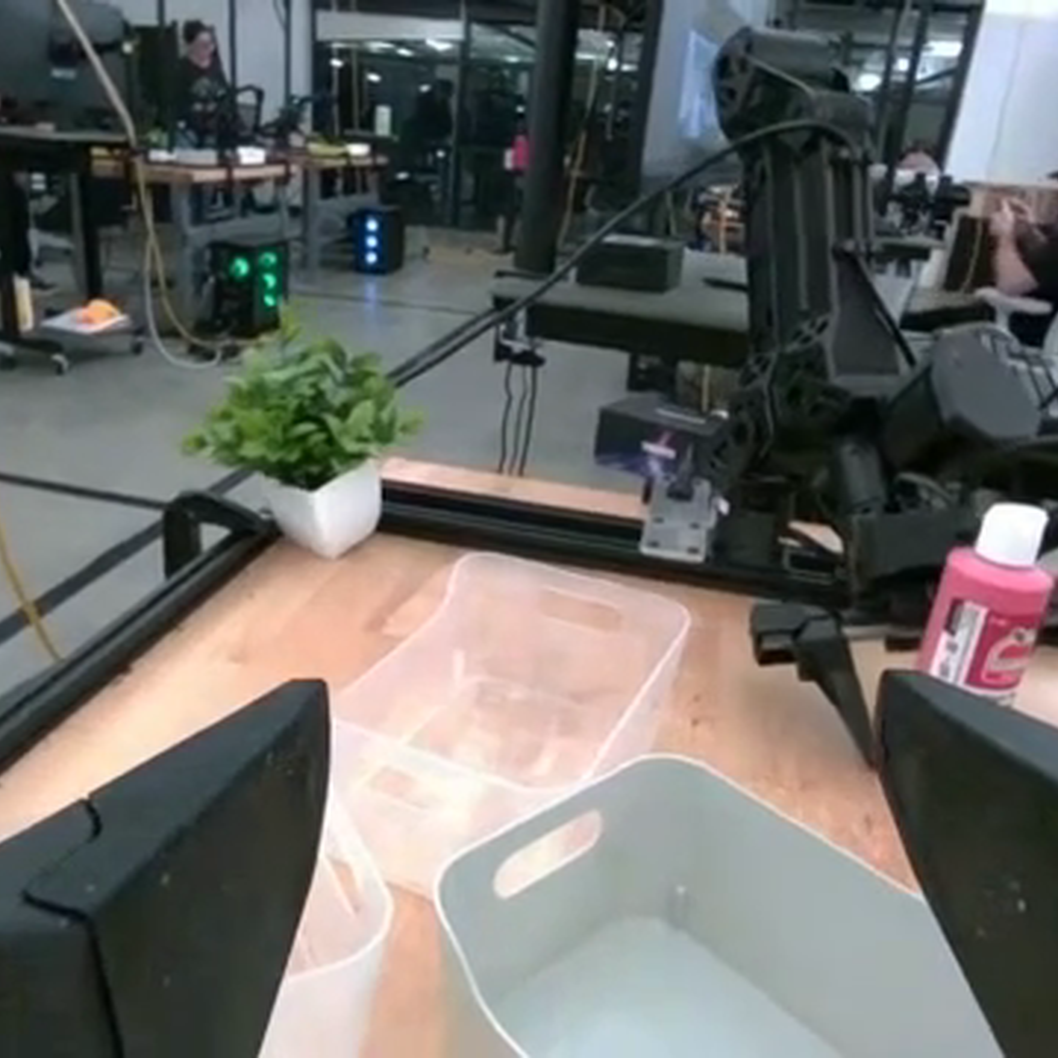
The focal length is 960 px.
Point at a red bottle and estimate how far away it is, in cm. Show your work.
Pixel: (991, 592)
Edges: (941, 579), (1044, 614)
Apparent size = √((1044 − 941)² + (614 − 579)²) = 109 px
True size ≈ 5.2 cm
Distance from the camera = focal length × true size / apparent size = 960 × 5.2 / 109 = 45.8 cm
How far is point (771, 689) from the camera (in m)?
0.609
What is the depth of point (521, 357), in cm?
121.7
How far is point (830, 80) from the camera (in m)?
0.630
